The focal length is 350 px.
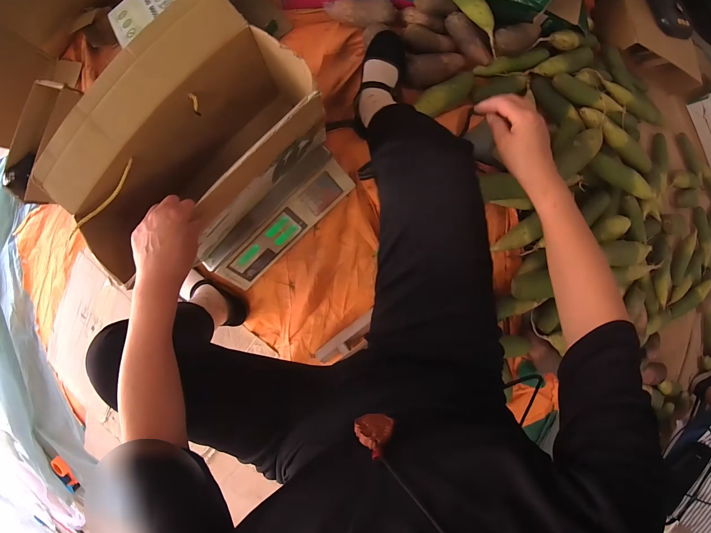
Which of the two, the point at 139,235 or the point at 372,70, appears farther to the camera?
the point at 372,70

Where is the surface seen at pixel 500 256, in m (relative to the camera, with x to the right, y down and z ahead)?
(0.344, -0.021, 0.776)

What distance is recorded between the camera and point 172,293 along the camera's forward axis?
326 millimetres

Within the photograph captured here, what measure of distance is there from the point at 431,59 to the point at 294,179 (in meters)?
0.413

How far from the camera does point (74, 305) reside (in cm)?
75.4

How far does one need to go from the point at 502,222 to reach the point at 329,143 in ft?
1.431

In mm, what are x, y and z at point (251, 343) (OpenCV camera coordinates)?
(-242, 181, 778)

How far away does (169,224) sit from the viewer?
1.086 ft

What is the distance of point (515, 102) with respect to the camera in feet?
1.127

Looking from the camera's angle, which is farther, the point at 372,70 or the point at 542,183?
the point at 372,70

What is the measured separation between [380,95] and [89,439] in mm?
1340

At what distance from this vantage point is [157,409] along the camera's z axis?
11.21 inches

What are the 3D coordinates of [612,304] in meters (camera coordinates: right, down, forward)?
(0.256, 0.041, 0.276)

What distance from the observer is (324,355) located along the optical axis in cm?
76.7

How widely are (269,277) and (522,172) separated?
0.577m

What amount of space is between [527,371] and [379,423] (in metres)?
0.656

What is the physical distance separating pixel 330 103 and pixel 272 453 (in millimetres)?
698

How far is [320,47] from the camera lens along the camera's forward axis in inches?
26.54

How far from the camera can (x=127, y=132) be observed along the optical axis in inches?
13.51

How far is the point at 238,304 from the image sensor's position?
0.726 meters
